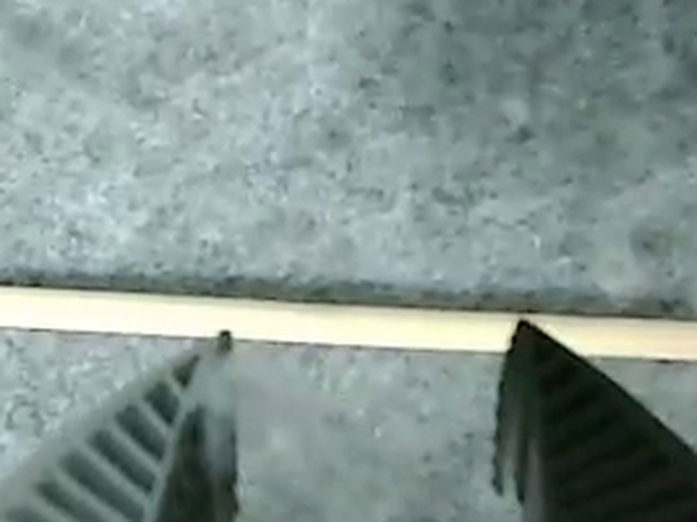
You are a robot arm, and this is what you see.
Question: Answer this for the image: pixel (45,476) closer to the camera than the single chopstick @ (278,314)? Yes or no?
Answer: Yes.

Question: What's the distance from my viewpoint to pixel (129,147)?
Answer: 6.3 inches.

Question: Let me check the distance from the single chopstick @ (278,314) to pixel (583,270).
Answer: 1.8 inches.

Question: Guess how far pixel (583,270) is from the lens.
Answer: 6.7 inches.

Question: Tell me the distance from the viewpoint to pixel (463,491).
Answer: 7.7 inches.

